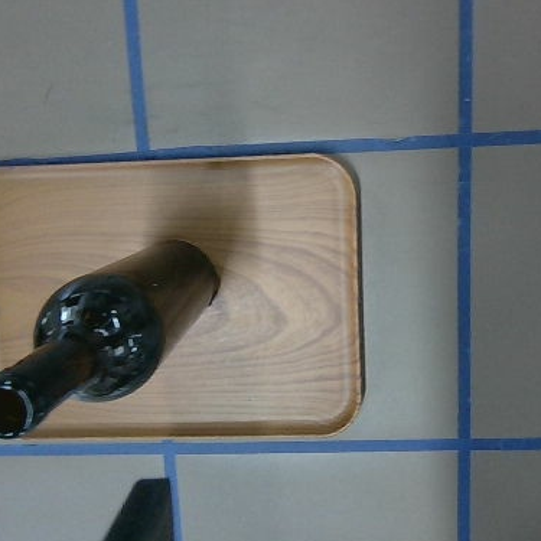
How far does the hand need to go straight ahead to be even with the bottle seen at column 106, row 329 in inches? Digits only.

7.6

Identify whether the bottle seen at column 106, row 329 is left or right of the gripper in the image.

left

